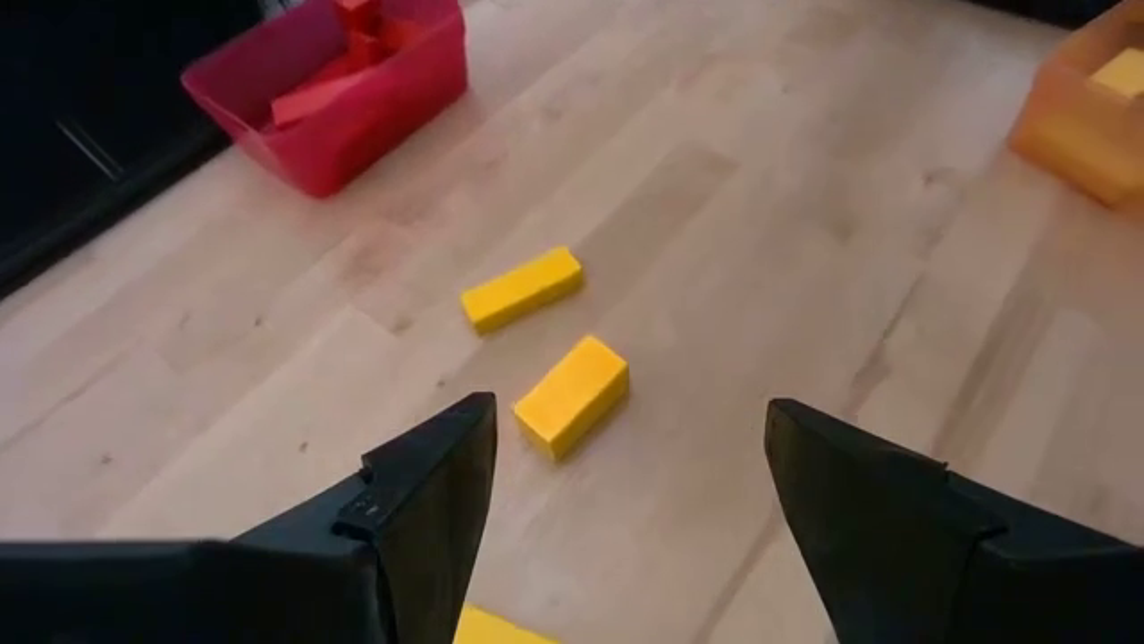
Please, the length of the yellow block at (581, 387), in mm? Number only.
61
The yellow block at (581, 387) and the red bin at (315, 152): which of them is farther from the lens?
red bin
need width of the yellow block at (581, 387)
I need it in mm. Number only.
37
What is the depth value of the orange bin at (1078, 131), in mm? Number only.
359
